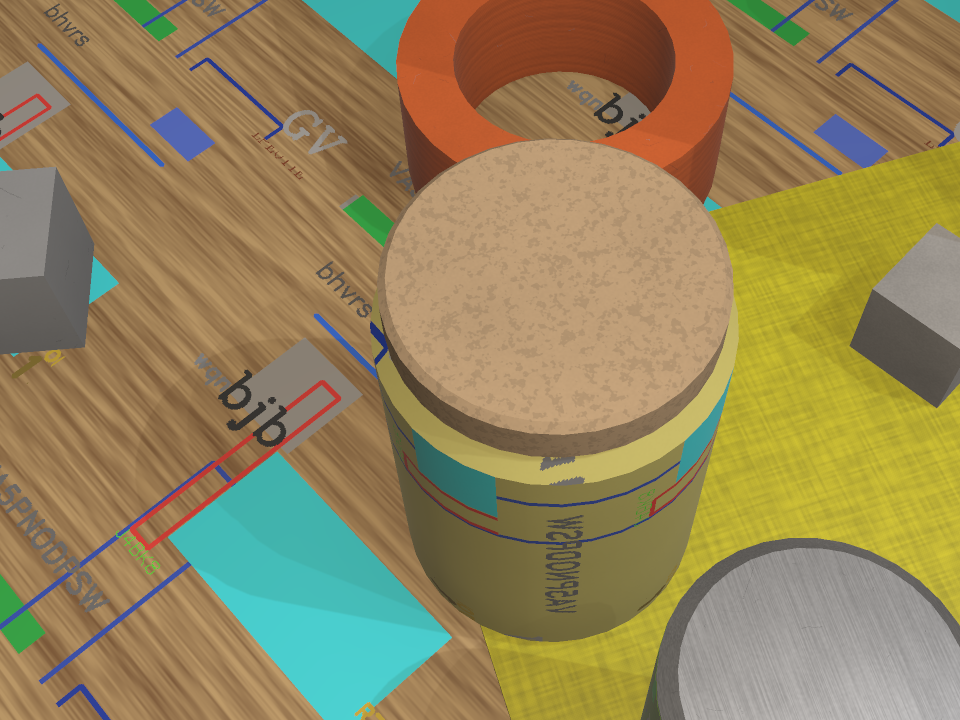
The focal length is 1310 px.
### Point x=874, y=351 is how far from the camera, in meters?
0.433 m

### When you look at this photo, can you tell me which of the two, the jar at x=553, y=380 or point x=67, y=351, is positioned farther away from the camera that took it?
point x=67, y=351

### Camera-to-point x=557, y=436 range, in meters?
0.280 m

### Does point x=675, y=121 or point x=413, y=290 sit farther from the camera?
point x=675, y=121

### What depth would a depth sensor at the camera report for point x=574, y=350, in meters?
0.287 m

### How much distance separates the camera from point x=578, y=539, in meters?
0.321 m

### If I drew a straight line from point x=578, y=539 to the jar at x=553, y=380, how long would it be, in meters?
0.055 m

